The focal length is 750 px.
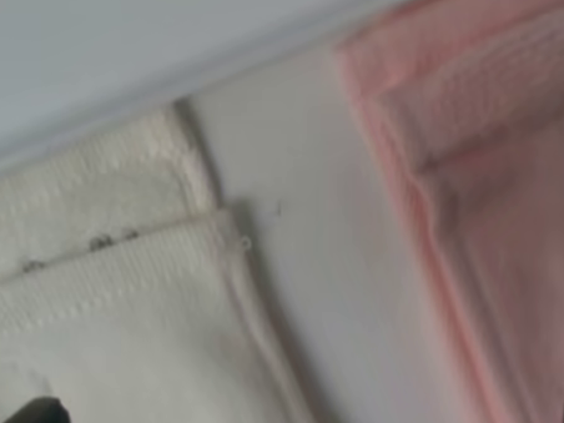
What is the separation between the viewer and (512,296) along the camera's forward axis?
181 millimetres

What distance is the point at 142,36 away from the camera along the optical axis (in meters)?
0.172

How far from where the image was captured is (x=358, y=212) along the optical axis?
0.585 feet

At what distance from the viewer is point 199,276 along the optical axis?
0.175 metres

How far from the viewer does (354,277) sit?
7.08 inches

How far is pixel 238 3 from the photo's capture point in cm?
17.3

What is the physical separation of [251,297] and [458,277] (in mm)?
50

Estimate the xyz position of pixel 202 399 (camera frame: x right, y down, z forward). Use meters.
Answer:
(-0.019, 0.044, 0.177)

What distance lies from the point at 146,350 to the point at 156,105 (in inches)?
2.22

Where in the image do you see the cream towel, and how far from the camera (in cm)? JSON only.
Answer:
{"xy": [107, 359], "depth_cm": 17.6}

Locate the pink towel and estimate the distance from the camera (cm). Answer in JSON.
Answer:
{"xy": [543, 247], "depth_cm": 18.0}

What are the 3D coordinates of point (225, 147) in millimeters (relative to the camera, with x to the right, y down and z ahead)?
(-13, -15, 176)

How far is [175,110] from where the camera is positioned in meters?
0.174

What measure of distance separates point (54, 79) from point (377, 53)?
73 millimetres

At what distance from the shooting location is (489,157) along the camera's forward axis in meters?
0.178

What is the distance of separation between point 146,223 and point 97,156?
1.9 cm
